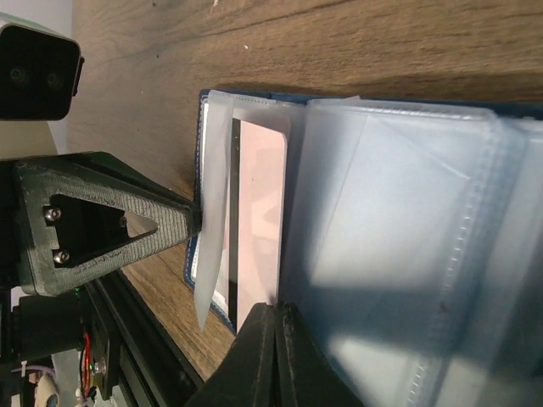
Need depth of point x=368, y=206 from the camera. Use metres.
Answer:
0.083 metres
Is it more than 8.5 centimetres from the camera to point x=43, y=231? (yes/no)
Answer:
yes
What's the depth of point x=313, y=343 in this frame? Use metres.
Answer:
0.068 metres
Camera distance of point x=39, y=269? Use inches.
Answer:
6.1 inches
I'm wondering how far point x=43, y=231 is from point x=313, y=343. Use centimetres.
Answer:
14.1 centimetres
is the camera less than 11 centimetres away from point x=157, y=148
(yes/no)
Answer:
no
